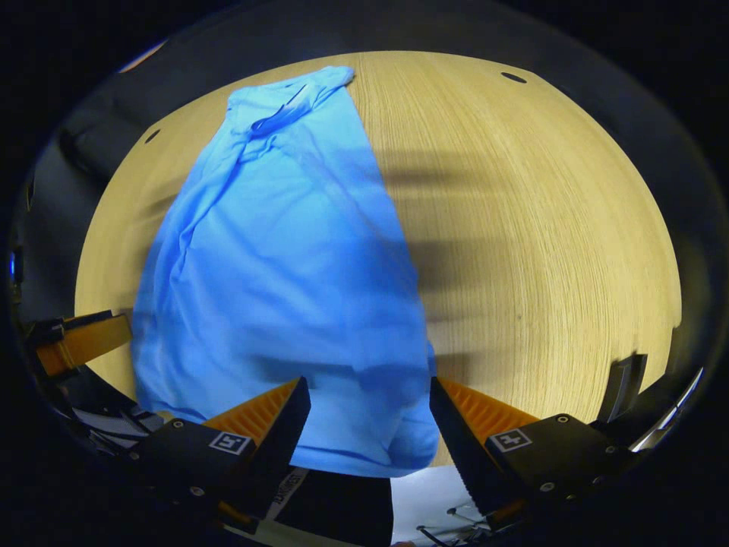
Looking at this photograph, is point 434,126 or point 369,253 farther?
point 434,126

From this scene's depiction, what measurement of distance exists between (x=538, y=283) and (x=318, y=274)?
0.537ft

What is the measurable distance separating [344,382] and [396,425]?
51 mm

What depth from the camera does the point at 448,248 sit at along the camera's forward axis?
16.5cm

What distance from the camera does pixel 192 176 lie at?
0.213 meters

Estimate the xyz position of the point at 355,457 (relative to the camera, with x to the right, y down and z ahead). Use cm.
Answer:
(-0.7, 15.5, 13.0)

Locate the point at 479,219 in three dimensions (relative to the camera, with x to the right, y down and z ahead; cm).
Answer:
(8.8, -4.8, 16.7)

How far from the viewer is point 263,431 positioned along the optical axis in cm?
7.7

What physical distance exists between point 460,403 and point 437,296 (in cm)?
8.1

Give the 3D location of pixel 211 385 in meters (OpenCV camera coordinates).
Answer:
(-0.130, 0.106, 0.154)

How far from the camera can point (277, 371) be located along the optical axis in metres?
0.153

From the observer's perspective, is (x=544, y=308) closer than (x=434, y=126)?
Yes

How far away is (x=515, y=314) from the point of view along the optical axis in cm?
14.5

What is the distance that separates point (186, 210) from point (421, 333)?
241 mm

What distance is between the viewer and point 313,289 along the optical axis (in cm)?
16.5

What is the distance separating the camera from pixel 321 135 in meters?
0.202

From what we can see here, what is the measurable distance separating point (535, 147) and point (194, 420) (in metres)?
0.481

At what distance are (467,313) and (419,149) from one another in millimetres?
166

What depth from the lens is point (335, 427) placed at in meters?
0.139

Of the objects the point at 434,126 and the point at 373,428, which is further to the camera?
the point at 434,126

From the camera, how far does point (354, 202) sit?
6.77 inches
